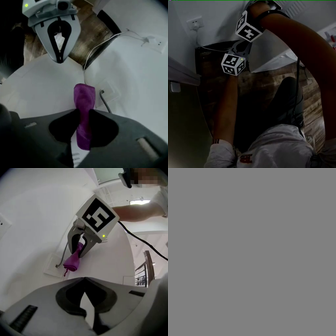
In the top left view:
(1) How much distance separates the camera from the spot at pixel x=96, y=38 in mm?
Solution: 313
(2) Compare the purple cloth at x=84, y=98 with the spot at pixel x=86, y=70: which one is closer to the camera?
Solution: purple cloth at x=84, y=98
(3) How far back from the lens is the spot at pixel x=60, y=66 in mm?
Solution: 236
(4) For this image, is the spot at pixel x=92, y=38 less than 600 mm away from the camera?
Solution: Yes
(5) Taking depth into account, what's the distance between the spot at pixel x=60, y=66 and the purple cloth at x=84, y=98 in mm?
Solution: 218
